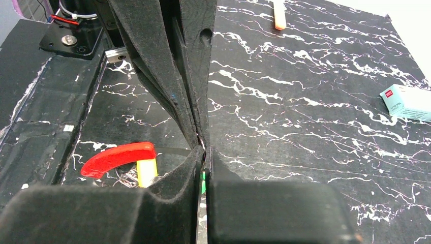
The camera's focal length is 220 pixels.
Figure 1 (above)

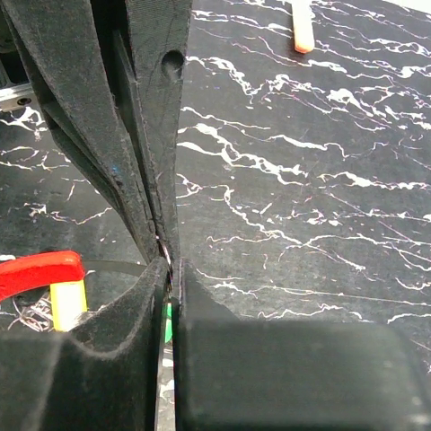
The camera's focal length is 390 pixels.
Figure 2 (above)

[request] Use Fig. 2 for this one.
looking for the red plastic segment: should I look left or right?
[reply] Left.
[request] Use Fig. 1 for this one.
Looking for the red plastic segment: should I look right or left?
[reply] Left.
